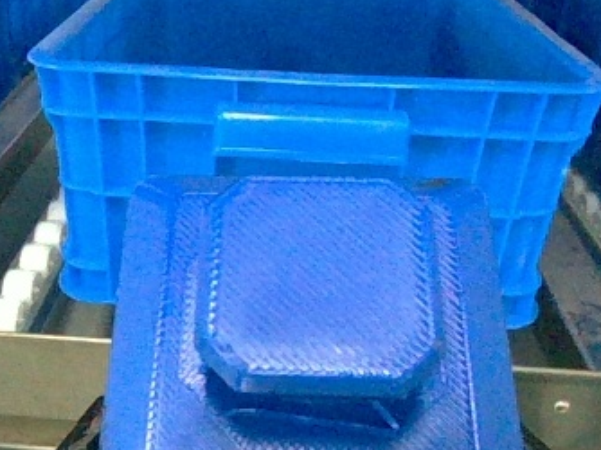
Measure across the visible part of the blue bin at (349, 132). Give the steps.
Actual span ≈ 30.1 cm
Endpoints: (49, 115), (577, 146)
Apparent span = √((577 − 49)² + (146 − 115)²) = 529 px
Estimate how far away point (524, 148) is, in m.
0.407
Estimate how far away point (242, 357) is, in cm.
6.7
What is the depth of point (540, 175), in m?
0.420
